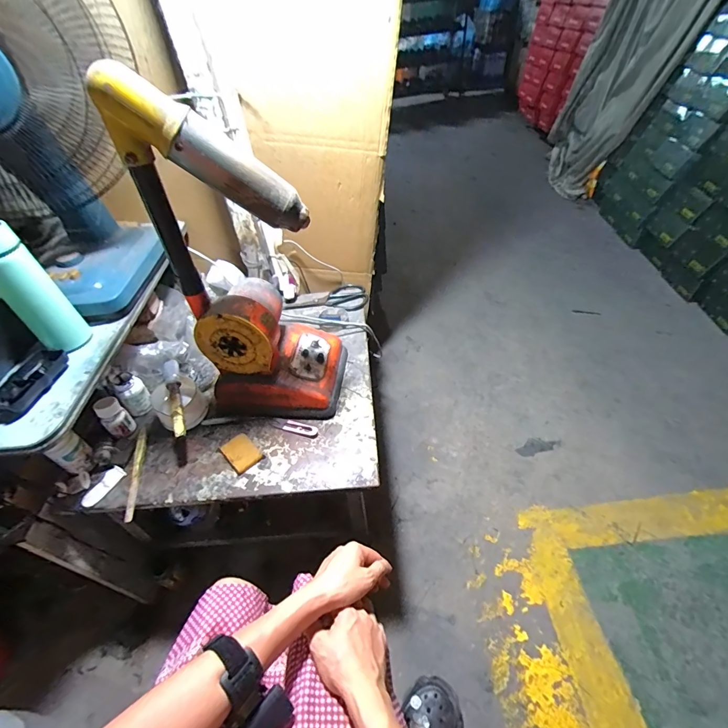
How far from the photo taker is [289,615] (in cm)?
40.0

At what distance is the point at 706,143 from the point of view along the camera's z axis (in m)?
1.418

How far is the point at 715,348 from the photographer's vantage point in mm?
1315

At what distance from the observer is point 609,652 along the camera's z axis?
0.746 m

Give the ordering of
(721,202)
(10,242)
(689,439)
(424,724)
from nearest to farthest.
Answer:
1. (10,242)
2. (424,724)
3. (689,439)
4. (721,202)

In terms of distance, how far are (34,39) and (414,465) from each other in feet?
3.597

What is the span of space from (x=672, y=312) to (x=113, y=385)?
1863mm

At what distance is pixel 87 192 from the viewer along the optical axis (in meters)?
0.629

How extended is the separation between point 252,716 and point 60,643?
0.771 m

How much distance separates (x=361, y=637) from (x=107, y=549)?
62.0cm

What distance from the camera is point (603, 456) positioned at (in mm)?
1038

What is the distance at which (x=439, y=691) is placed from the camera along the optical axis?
67.3cm

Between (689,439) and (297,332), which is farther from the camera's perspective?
(689,439)

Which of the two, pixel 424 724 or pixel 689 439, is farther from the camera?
pixel 689 439

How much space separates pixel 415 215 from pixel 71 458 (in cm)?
194.3

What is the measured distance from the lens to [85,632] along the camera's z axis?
81.5 cm

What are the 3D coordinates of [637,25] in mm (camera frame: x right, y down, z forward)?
(1390, -1722, 1886)

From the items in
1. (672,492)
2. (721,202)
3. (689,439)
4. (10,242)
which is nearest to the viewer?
(10,242)

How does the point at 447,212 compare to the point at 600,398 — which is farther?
the point at 447,212

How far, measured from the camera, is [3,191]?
544 mm

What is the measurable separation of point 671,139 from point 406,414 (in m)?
1.652

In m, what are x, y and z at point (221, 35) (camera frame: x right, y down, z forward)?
(-0.253, -0.580, 0.655)

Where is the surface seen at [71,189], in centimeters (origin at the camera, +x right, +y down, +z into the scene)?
(-47.1, -28.1, 59.5)
